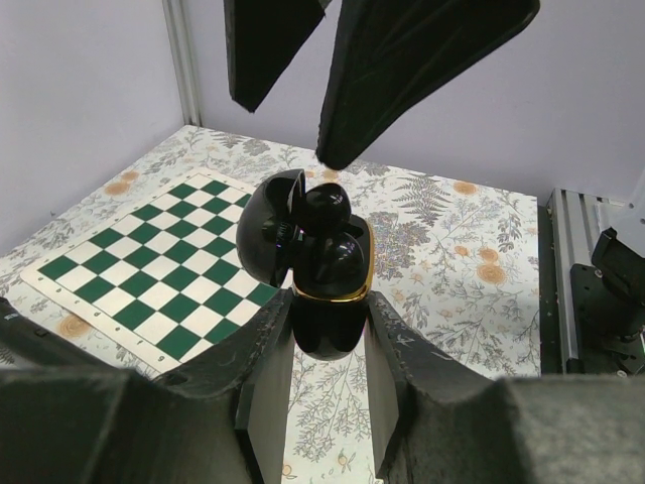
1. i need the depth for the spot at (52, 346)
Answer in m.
0.448 m.
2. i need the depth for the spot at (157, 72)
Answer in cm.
81.1 cm.
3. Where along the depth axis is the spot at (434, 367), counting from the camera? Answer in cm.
8.1 cm.
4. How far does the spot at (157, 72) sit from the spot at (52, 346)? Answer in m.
0.557 m.
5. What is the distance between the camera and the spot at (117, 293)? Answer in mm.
550 mm.
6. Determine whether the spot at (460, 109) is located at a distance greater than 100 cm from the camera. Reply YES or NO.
NO.
